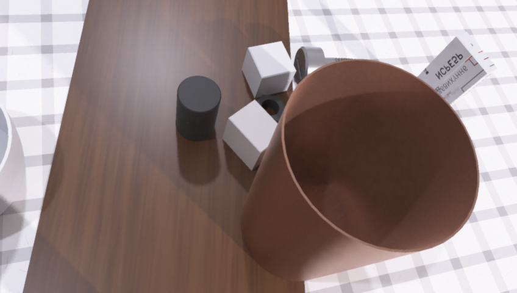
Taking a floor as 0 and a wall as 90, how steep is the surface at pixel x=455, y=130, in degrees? 88 degrees
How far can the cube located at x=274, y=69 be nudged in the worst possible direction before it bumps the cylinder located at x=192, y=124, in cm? 4.6 centimetres
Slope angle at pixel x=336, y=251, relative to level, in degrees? 88 degrees
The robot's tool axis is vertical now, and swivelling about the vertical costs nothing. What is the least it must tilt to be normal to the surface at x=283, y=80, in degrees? 90 degrees
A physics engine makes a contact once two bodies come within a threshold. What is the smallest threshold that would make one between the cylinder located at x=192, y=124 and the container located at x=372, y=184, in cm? 5.7 centimetres
